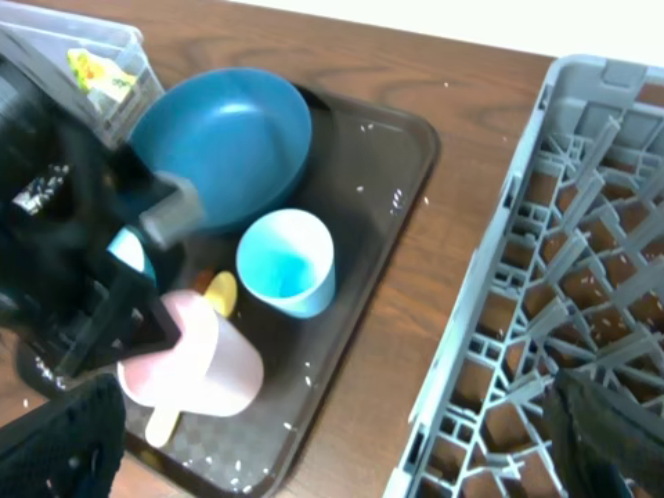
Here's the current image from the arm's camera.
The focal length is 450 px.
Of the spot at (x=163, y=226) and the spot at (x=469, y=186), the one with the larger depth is the spot at (x=469, y=186).
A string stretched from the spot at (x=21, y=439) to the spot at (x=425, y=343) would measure 34.8 cm.
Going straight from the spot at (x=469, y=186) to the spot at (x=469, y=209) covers 2.6 cm.
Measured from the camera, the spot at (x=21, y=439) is 6.6 cm away.
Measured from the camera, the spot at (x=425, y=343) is 38.6 cm away.
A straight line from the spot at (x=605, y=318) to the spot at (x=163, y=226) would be 34.1 cm long.
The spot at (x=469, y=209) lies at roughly 43.2 cm from the camera.
